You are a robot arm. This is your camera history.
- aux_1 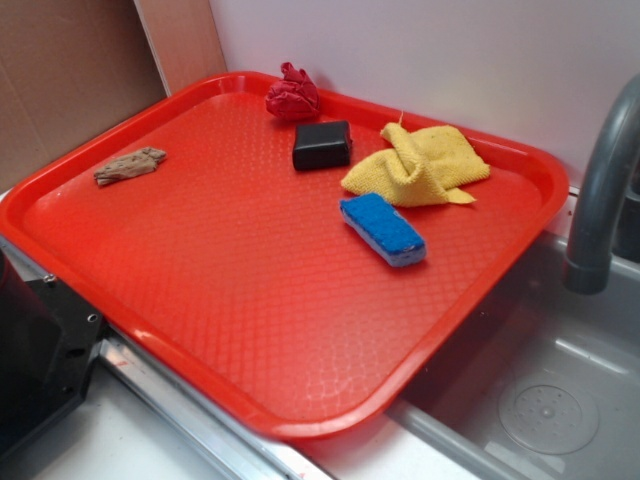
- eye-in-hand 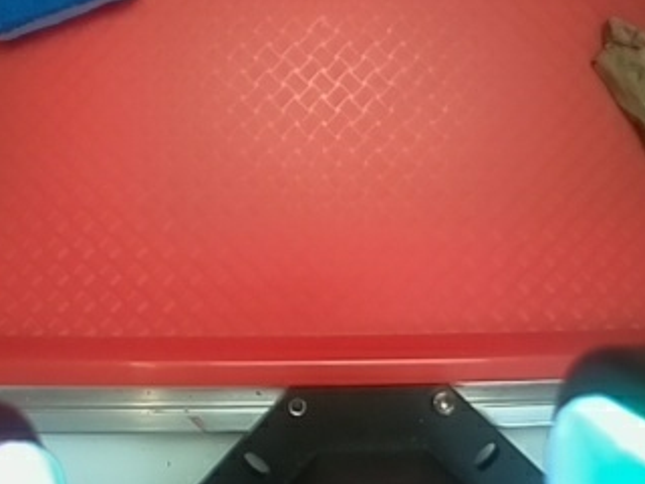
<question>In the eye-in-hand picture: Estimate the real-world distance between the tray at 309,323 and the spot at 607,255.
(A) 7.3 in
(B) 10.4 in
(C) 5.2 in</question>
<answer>(C) 5.2 in</answer>
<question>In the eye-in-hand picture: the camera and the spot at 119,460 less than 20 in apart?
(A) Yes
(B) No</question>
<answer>(A) Yes</answer>
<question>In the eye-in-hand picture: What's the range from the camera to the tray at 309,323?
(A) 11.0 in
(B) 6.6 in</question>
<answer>(A) 11.0 in</answer>
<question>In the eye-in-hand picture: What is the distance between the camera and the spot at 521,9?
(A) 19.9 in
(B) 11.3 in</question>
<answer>(B) 11.3 in</answer>
